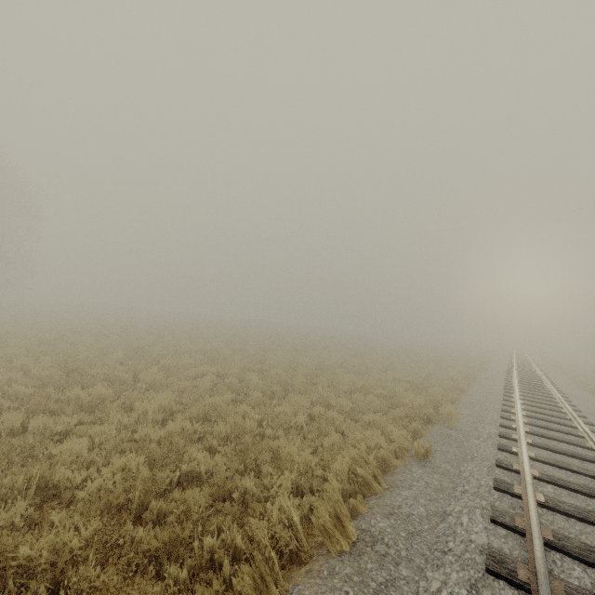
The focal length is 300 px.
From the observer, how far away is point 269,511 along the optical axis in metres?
4.12

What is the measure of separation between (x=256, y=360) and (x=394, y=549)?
44.6ft

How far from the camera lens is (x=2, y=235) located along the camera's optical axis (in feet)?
99.1

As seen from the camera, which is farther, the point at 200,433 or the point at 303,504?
the point at 200,433

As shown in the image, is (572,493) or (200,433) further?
(200,433)

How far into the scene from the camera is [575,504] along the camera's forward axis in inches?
191

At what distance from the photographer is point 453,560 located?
11.2ft

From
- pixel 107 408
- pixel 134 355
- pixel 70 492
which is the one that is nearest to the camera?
pixel 70 492

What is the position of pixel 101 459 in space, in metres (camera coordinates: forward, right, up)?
(5.14, -3.38, -2.81)

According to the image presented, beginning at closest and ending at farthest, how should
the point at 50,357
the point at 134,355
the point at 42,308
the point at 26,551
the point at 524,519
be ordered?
the point at 26,551, the point at 524,519, the point at 50,357, the point at 134,355, the point at 42,308

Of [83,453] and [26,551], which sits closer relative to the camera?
[26,551]

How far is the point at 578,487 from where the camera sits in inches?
209

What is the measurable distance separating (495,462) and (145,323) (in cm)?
3053

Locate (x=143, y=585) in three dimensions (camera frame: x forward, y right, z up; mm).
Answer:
(2928, -1514, -2832)

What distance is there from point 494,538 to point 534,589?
0.83m

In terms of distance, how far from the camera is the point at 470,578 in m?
3.15

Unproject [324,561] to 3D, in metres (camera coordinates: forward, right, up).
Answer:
(3.41, 0.31, -3.04)

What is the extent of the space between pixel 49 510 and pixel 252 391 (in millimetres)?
5810

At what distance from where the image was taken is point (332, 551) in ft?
11.5

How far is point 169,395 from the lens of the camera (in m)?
8.45

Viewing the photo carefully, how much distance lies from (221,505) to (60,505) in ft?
7.82

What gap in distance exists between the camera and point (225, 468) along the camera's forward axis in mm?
5430
